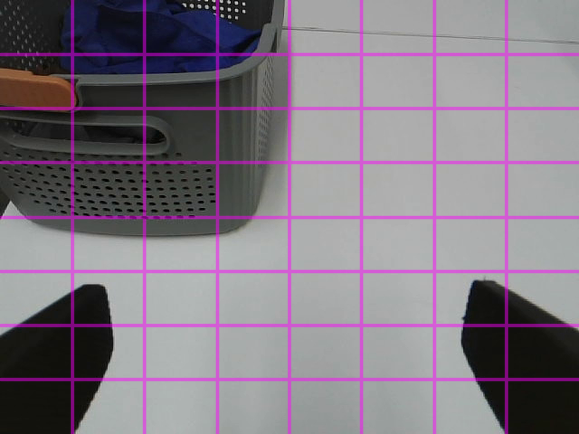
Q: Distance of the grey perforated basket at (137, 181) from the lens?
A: The photo places the grey perforated basket at (137, 181) at a depth of 36.0 cm.
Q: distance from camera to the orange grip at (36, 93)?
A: The camera sees the orange grip at (36, 93) at a depth of 28.2 cm.
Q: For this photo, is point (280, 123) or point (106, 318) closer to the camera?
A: Of the two, point (280, 123) and point (106, 318), the one nearest the camera is point (106, 318).
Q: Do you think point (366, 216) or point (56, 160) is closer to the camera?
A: Of the two, point (366, 216) and point (56, 160), the one nearest the camera is point (56, 160).
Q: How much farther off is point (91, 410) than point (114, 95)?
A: Compared with point (114, 95), point (91, 410) is farther from the lens by 4.4 cm.
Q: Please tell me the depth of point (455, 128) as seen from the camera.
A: Point (455, 128) has a depth from the camera of 55.3 cm.
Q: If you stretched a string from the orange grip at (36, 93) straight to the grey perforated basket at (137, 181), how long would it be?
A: The straight-line distance between the orange grip at (36, 93) and the grey perforated basket at (137, 181) is 10.0 cm.
